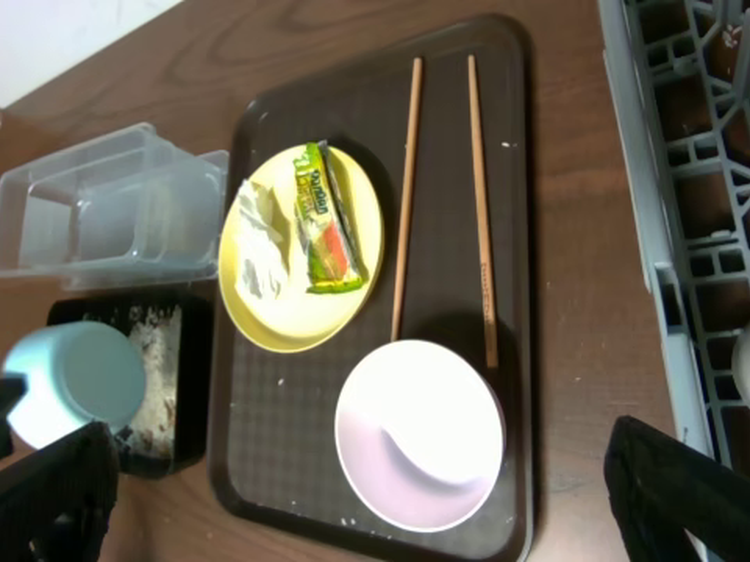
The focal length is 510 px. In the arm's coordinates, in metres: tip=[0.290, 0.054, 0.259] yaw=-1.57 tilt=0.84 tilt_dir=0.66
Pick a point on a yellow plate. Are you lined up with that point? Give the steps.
Yellow plate: at (291, 322)
Where the gripper would land if lowered vertically: (598, 409)
Gap right in the image ≈ -0.245 m
Gap up in the image ≈ 0.067 m
Image right, in the arm's axes = (cos(yaw), sin(yaw)) = (cos(-1.57), sin(-1.57)) = (0.001, -1.000)
Image up, in the arm's axes = (-sin(yaw), cos(yaw)) = (1.000, 0.001)
Move = gap right × image right + gap up × image up = -0.245 × (0.001, -1.000) + 0.067 × (1.000, 0.001) = (0.067, 0.245) m
New position = tip + move = (0.290, 0.054) + (0.067, 0.245) = (0.357, 0.299) m
Distance to move = √(0.067² + 0.245²) = 0.254 m
Lined up (within 0.02 m)? 0.254 ≥ 0.02, so no
